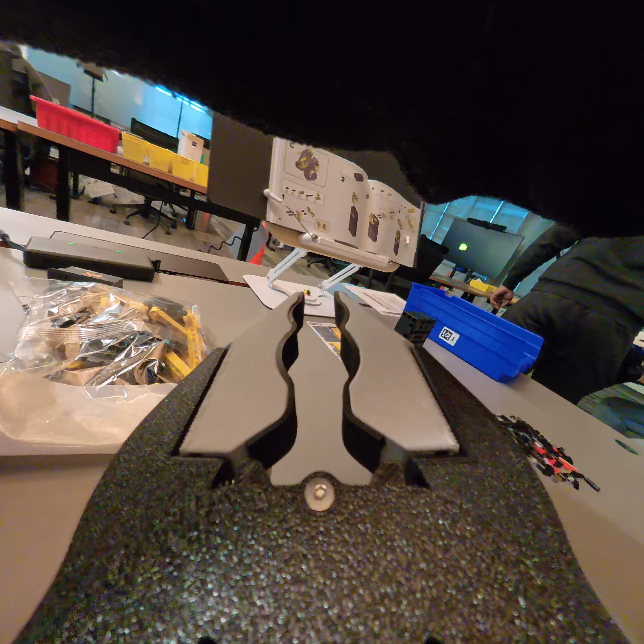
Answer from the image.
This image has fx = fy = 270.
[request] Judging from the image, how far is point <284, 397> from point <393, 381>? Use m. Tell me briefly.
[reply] The direct distance between point <284, 397> and point <393, 381> works out to 0.033 m.
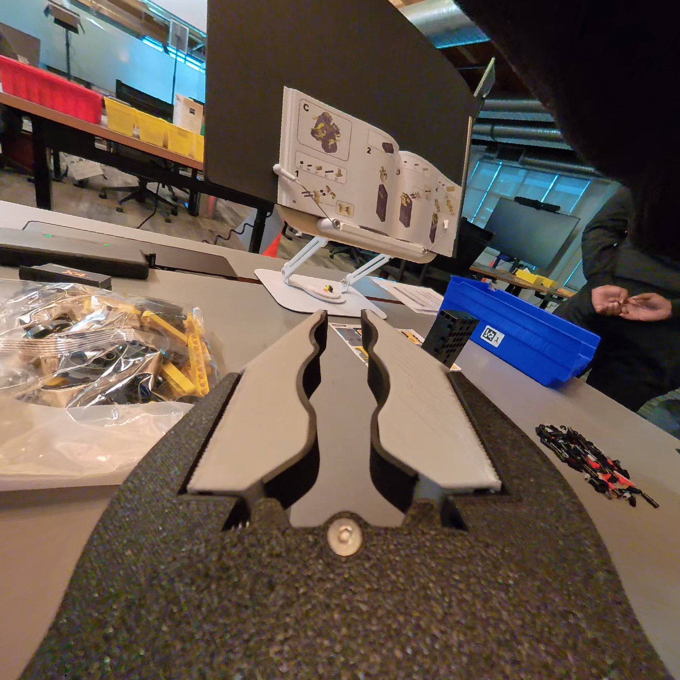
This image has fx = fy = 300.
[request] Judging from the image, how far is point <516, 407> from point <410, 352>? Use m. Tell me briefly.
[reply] The direct distance between point <516, 407> and point <410, 352> works out to 0.417 m.
